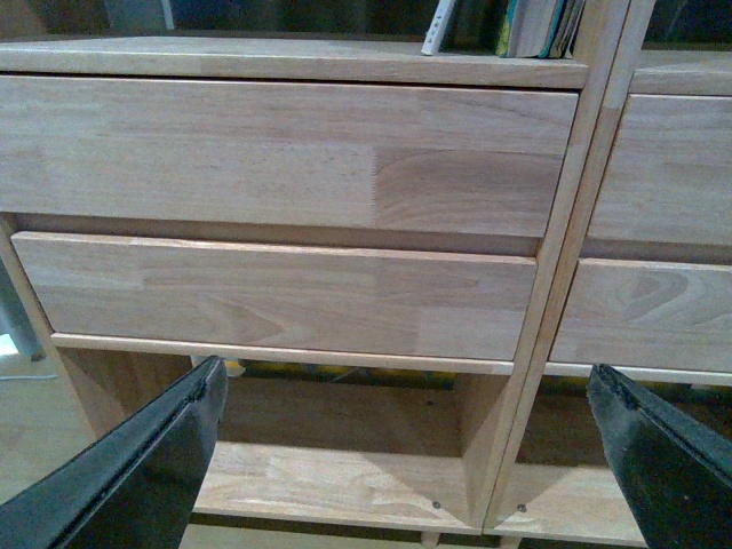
[INFO] point-to-point distance the surface at (x=164, y=122)–the surface at (x=482, y=122): 10.8 in
[INFO] sensor-to-surface at (x=206, y=180) distance: 16.6 in
[INFO] farther from camera (the surface at (x=164, y=288) vs the surface at (x=482, y=122)): The surface at (x=164, y=288)
